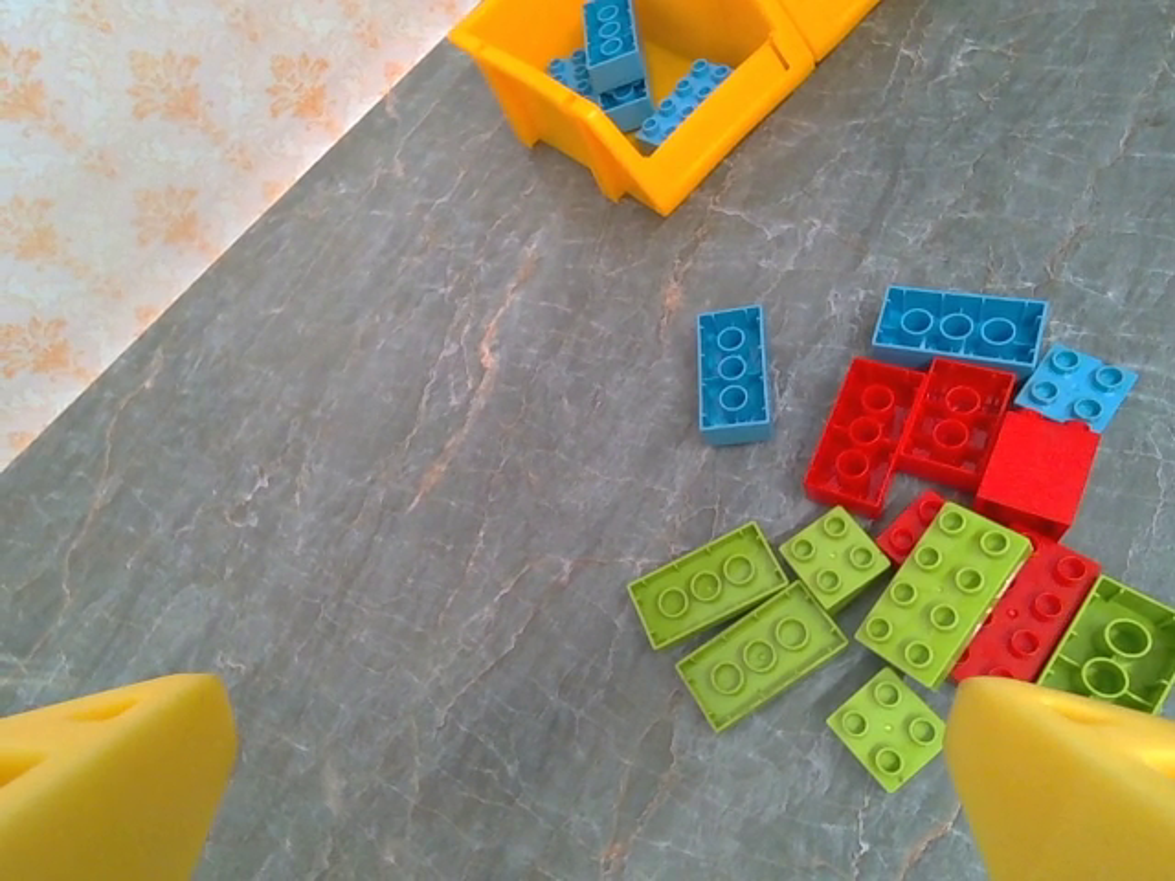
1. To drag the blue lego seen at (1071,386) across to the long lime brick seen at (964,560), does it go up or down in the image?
Down
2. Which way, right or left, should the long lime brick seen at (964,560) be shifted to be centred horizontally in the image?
Left
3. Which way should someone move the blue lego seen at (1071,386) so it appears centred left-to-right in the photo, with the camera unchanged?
Left
